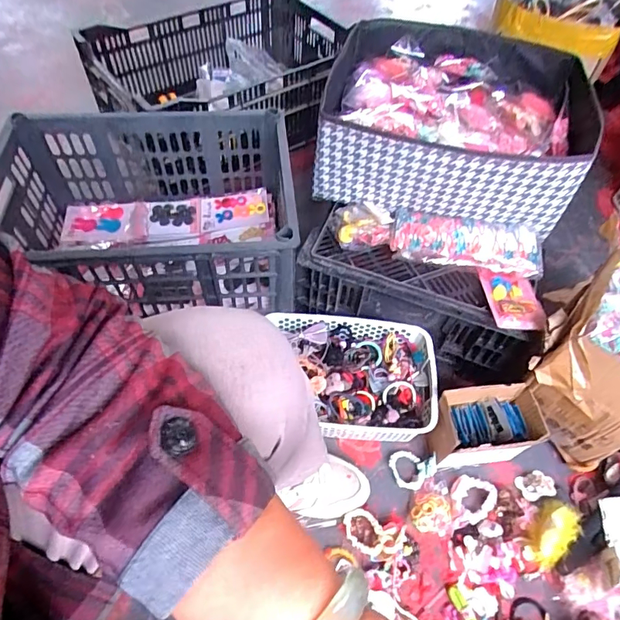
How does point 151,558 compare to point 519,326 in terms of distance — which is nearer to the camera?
point 151,558

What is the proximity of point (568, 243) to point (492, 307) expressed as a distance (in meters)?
0.524

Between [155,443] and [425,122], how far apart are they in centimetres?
65.5

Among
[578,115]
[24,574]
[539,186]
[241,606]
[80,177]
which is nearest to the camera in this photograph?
[241,606]

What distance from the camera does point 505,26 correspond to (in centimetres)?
111.5

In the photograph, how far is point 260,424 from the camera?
0.310 metres

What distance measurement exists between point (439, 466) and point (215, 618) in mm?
608

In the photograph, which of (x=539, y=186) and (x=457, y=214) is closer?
(x=539, y=186)

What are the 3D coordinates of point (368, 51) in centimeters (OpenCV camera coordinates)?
(10.8, -47.7, 82.6)

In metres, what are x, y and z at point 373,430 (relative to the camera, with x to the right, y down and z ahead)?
(0.097, 0.182, 0.678)

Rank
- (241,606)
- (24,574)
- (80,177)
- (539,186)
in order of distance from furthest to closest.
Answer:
(80,177) → (539,186) → (24,574) → (241,606)

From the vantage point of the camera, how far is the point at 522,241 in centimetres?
70.5

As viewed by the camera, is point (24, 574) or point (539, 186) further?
point (539, 186)

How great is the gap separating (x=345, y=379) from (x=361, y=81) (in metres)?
0.501

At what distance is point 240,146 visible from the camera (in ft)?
3.150

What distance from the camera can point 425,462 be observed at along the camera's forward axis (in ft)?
2.394

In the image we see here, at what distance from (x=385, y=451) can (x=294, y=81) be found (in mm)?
824

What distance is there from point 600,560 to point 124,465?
72.3 centimetres

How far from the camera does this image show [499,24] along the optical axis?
1128 mm

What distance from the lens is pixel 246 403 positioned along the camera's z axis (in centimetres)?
29.7

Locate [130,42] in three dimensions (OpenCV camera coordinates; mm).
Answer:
(-505, -750, 1256)

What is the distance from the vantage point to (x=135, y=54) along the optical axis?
128.2cm

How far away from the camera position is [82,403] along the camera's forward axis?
22.1cm
